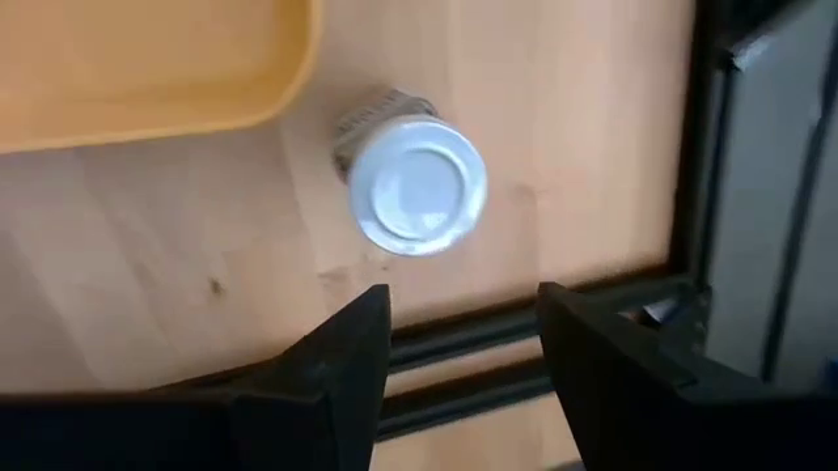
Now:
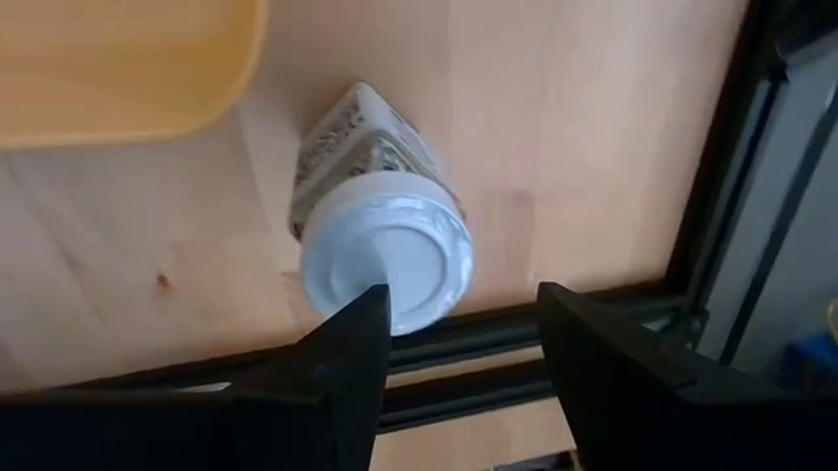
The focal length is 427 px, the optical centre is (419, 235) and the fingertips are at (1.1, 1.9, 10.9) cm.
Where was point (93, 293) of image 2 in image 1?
[157, 301]
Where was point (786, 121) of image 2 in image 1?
[745, 105]
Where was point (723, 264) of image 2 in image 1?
[719, 245]
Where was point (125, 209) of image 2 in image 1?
[187, 222]
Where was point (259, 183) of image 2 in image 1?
[298, 195]
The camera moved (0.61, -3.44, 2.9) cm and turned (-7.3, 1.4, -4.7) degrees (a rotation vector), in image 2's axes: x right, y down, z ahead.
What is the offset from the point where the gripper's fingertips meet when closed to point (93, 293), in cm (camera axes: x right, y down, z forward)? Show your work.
Same point in image 1: (157, 301)
Lens distortion: small
With the camera's turn undone = (157, 301) rotated by (7.3, -1.4, 4.7) degrees = (142, 225)
Disparity in y = 225 - 293 = -68 px
Pixels from centre = 225 - 235 = -10 px
Depth = (focal length * move down - pixels from centre * move ahead) / disparity = (427 * (-3.44) - (-10) * 2.9) / (-68) = (-1468.88 - (-29)) / (-68) = -1439.88 / (-68) = 21.2 cm
Right of the camera ~ -16.4 cm
Down from the camera ~ 2.9 cm
Offset = (right, down, depth) - fingertips = (-16.4, 2.9, 21.2) - (1.1, 1.9, 10.9) = (-17.5, 1.0, 10.3) cm
Between the fingers? no
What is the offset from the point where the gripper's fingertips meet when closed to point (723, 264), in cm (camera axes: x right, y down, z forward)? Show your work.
Same point in image 1: (719, 245)
Lens distortion: small
With the camera's turn undone = (719, 245) rotated by (7.3, -1.4, 4.7) degrees = (705, 215)
Disparity in y = 215 - 264 = -49 px
Pixels from centre = 215 - 235 = -20 px
Depth = (focal length * move down - pixels from centre * move ahead) / disparity = (427 * (-3.44) - (-20) * 2.9) / (-49) = (-1468.88 - (-58)) / (-49) = -1410.88 / (-49) = 28.8 cm
Right of the camera ~ 20.8 cm
Down from the camera ~ 2.0 cm
Offset = (right, down, depth) - fingertips = (20.8, 2.0, 28.8) - (1.1, 1.9, 10.9) = (19.7, 0.1, 17.9) cm
Between the fingers? no
